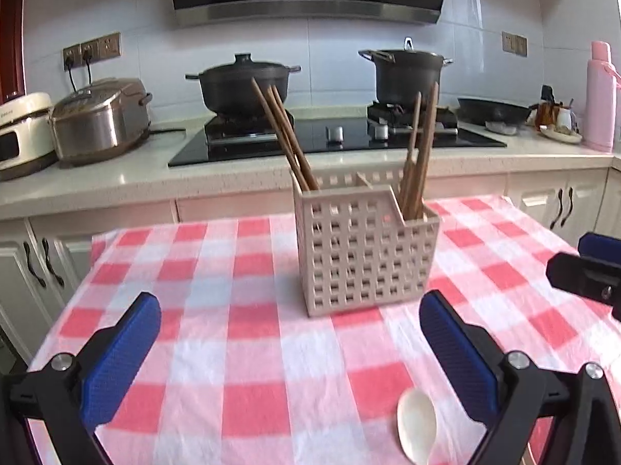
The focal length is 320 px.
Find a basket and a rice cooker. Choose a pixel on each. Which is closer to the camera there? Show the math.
Basket: at (361, 254), depth ~ 30.1 cm
Rice cooker: at (23, 148), depth ~ 66.1 cm
Compare the depths: 30.1 < 66.1
Closer: basket
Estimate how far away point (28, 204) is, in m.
0.504
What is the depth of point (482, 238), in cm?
45.3
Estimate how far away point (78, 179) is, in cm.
58.9
